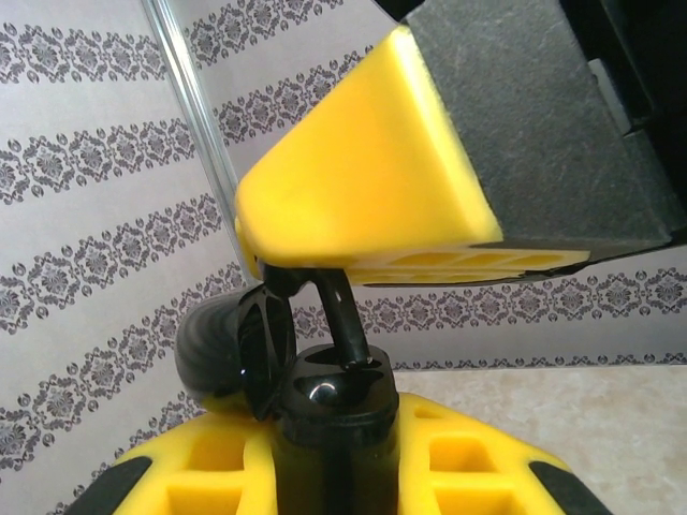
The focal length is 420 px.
Is the distance from the camera to the point at (130, 460) smaller than the distance from the camera to the point at (600, 439)? -> yes
Hey, which is nearer the camera, the point at (127, 391) or the point at (379, 92)? -> point at (379, 92)
What's the z-distance of the point at (97, 160) from the camera? Give it in centimeters. Leave out the unit. -> 58.2
Between the point at (127, 391) and the point at (622, 494), what's the distance? Give it in centimeters. Leave out the unit. -> 59.0
So which is further, the point at (622, 494) or the point at (571, 254)? -> point at (622, 494)
Find the real distance, not the image one, between the point at (571, 254) and the point at (600, 439). Give it in centimeters. Leave out the unit. -> 51.5
I need the actual distance from the point at (97, 160) to the point at (130, 460), not the on-screen one. Give it in centimeters. Leave out the unit. -> 62.6
